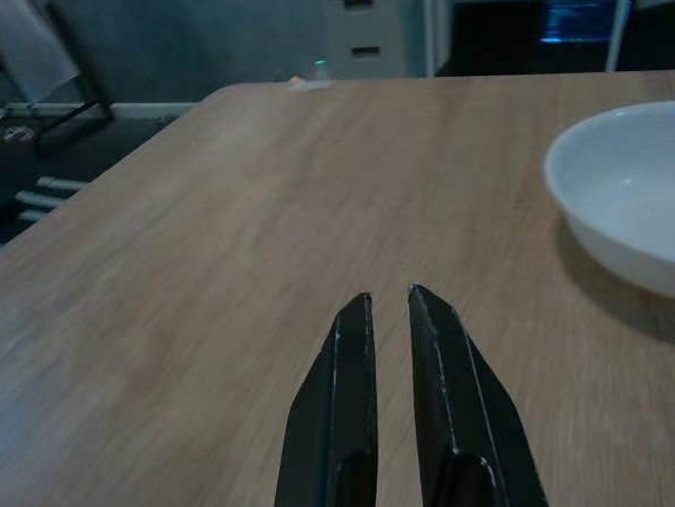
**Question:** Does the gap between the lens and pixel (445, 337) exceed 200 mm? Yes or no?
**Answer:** No.

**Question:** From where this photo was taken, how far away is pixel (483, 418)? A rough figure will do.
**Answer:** 69 mm.

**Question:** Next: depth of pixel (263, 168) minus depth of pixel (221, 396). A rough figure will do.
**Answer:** 187 mm.

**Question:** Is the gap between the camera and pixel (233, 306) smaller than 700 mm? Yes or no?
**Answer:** Yes.

